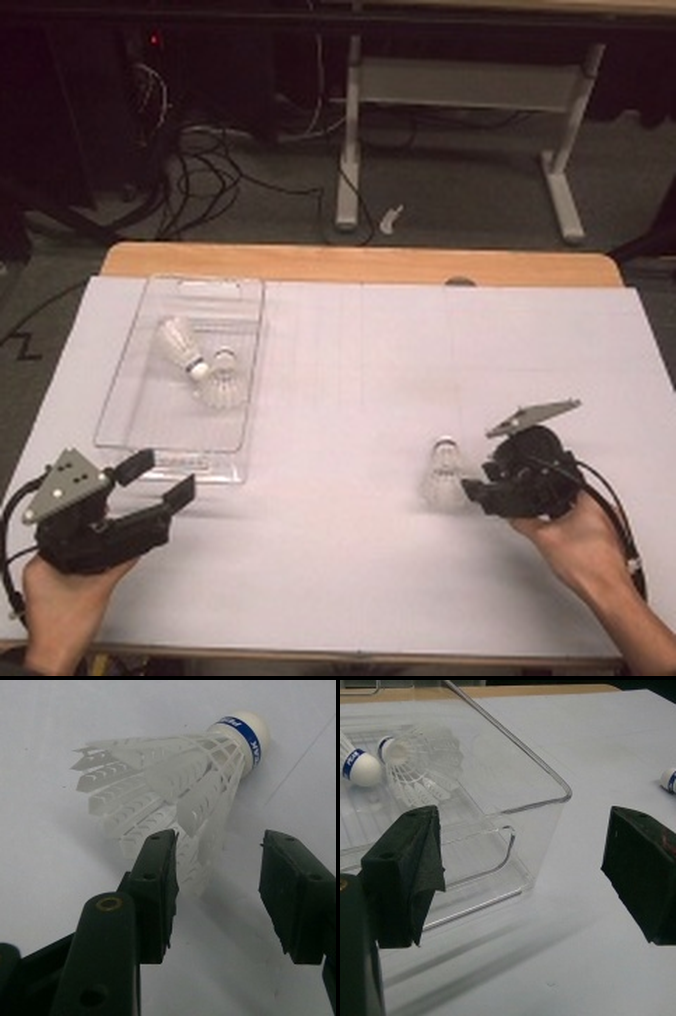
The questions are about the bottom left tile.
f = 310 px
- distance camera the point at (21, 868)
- About 14.3 cm.
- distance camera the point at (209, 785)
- About 9.1 cm.
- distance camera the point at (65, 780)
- About 15.2 cm.
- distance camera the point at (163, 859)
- About 8.3 cm.
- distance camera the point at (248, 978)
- About 12.0 cm.
